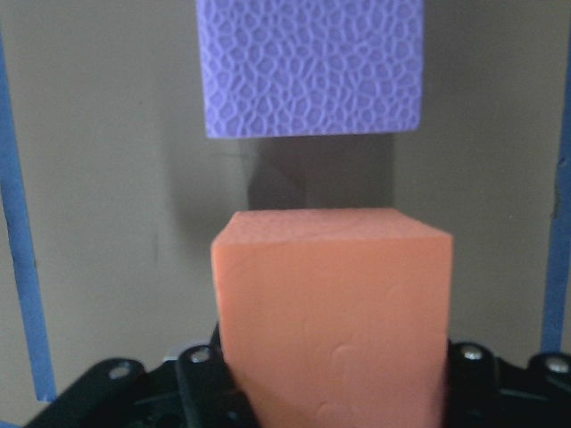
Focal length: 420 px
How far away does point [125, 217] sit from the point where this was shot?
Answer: Roughly 0.181 m
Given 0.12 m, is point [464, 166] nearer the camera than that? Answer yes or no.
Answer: No
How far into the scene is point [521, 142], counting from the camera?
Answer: Roughly 0.177 m
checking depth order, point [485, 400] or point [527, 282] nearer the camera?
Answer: Point [485, 400]
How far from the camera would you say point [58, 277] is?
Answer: Roughly 0.185 m
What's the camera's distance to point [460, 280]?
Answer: Roughly 0.189 m
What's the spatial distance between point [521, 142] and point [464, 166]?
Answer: Roughly 0.026 m
